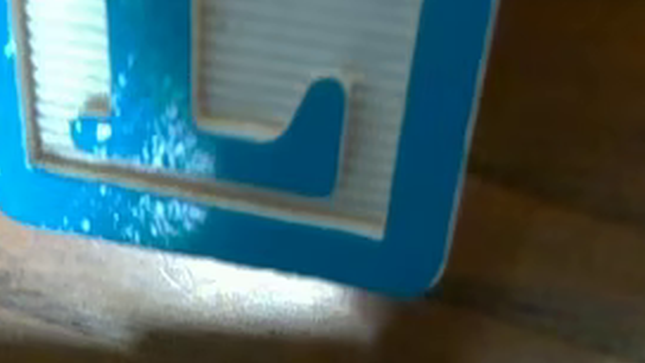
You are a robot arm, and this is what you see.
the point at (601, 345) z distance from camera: 3 in.
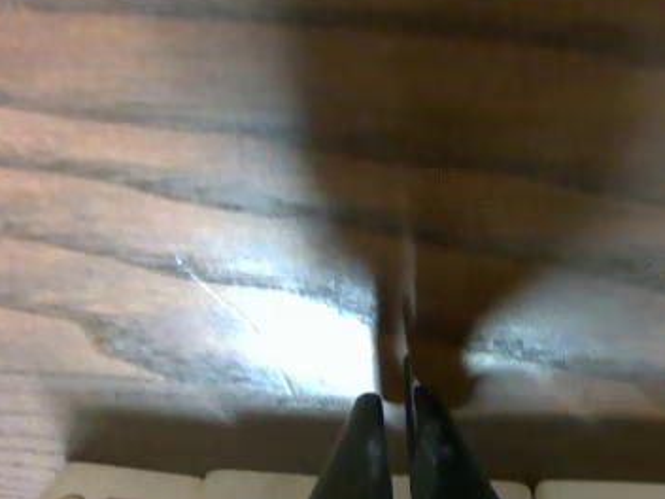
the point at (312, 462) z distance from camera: 5 in.
